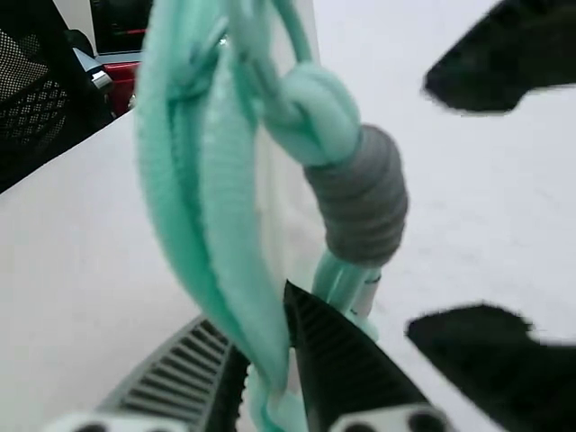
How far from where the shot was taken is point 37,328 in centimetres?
28.7

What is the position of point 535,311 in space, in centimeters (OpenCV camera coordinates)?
(14.4, 5.5, 23.7)

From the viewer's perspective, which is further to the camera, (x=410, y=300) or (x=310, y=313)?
(x=410, y=300)

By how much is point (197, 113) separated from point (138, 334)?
20.0 cm

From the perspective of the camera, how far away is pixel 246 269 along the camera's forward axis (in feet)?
0.44

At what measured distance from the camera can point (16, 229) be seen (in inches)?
13.98

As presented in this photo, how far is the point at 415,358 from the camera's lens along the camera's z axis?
0.24 m

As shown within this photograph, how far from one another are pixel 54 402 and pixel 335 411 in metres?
0.21

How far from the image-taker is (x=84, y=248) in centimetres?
32.6

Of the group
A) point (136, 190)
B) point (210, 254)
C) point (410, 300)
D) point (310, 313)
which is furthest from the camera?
point (136, 190)

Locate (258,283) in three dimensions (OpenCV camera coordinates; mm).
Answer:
(-10, 23, 141)

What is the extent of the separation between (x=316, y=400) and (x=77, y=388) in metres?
0.20

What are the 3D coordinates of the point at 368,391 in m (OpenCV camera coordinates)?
(0.025, 0.054, 0.128)

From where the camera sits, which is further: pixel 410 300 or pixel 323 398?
pixel 410 300

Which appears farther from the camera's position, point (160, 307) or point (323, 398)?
point (160, 307)

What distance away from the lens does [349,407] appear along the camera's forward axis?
12.2cm

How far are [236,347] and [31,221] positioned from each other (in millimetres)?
300

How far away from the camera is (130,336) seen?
270 mm

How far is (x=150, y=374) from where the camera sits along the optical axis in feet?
0.43

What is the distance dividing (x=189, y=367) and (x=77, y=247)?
23.7cm

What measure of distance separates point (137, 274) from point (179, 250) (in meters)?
0.20

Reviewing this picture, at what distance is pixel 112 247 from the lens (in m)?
0.32

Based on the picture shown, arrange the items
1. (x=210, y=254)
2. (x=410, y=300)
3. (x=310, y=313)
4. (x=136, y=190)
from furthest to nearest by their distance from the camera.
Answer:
(x=136, y=190), (x=410, y=300), (x=310, y=313), (x=210, y=254)
